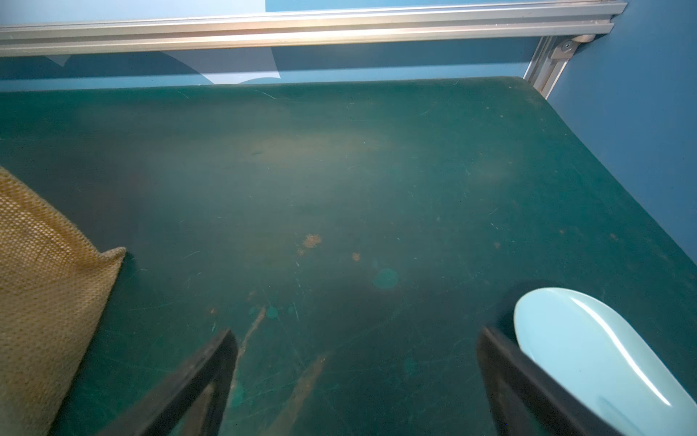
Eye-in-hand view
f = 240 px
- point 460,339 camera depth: 16 centimetres
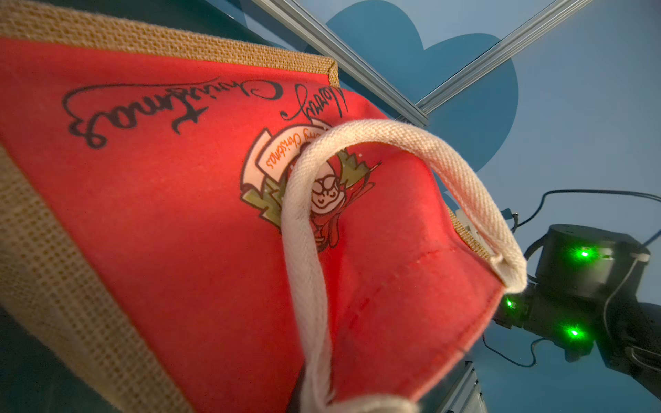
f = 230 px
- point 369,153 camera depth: 14 centimetres
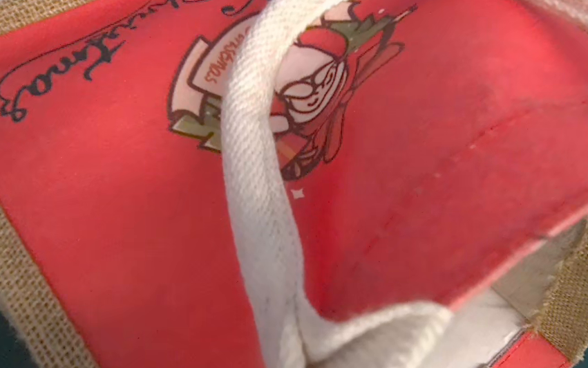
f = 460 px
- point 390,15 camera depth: 13 centimetres
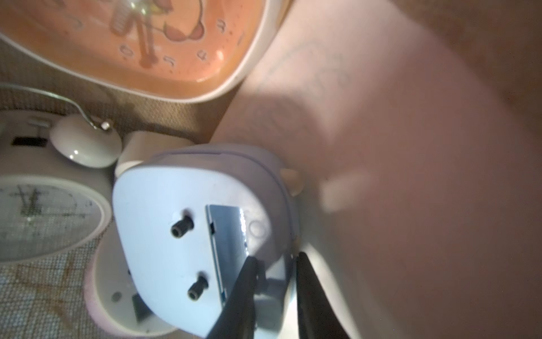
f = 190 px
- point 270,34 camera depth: 8 centimetres
